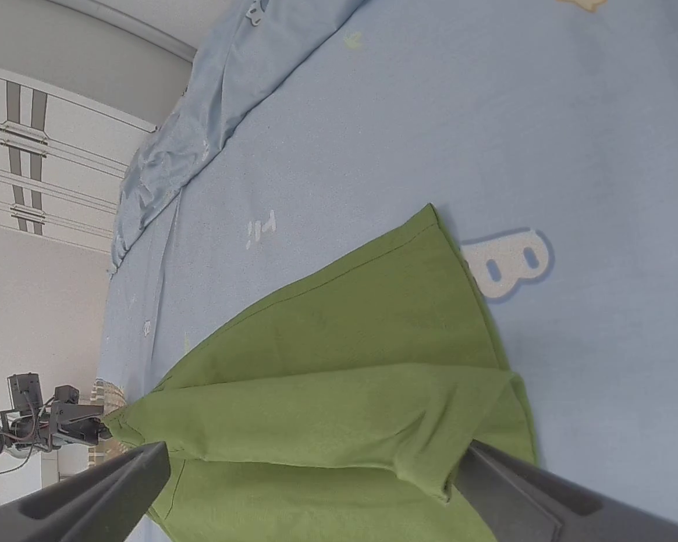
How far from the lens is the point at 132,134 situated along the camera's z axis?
1036 mm

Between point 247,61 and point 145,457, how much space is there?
482 millimetres

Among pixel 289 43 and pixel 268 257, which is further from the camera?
pixel 289 43

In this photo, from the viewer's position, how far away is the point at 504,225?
0.495 feet

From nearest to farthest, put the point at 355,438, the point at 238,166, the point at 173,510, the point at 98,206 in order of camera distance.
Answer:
the point at 355,438
the point at 173,510
the point at 238,166
the point at 98,206

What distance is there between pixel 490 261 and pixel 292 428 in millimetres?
128

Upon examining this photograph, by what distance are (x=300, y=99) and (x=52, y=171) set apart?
1622mm

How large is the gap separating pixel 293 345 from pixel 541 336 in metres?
0.160

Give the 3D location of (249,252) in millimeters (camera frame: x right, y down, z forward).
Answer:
(-93, -20, 310)

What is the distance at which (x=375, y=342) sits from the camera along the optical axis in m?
0.177

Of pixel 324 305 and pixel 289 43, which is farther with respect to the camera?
pixel 289 43

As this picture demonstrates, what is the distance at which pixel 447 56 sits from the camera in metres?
0.201

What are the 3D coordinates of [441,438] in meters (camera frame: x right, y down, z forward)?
(0.034, 0.052, 0.086)

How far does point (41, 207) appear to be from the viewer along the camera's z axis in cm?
132.9

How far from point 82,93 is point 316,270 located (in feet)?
4.184

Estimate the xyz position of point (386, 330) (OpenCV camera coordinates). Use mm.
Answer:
(28, 34, 174)

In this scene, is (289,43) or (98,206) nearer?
(289,43)

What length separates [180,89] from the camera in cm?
114.6

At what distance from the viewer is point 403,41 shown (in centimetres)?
23.7

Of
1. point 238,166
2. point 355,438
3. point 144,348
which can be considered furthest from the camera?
point 144,348

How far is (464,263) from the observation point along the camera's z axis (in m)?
0.161

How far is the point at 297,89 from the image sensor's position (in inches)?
13.50

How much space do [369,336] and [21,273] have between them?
2.974 m
